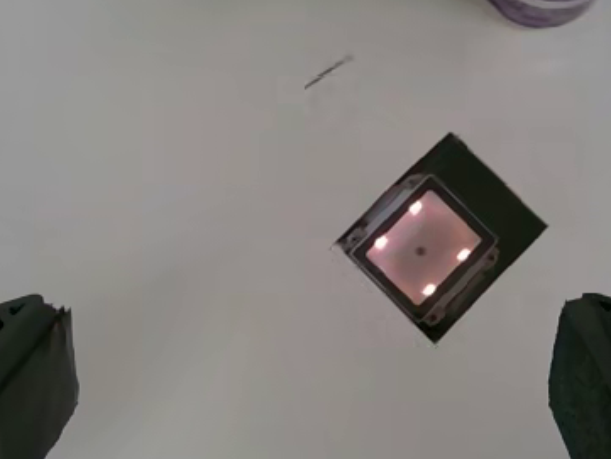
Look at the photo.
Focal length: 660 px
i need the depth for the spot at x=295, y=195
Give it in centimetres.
About 28.9 centimetres.

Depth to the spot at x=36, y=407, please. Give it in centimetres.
It's 10.2 centimetres away.

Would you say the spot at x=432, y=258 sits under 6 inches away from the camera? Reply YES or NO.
NO.

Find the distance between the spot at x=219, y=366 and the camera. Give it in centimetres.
The depth is 28.1 centimetres.

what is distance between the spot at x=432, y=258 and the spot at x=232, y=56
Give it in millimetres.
~125 millimetres

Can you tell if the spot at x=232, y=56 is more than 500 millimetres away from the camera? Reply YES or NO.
NO.

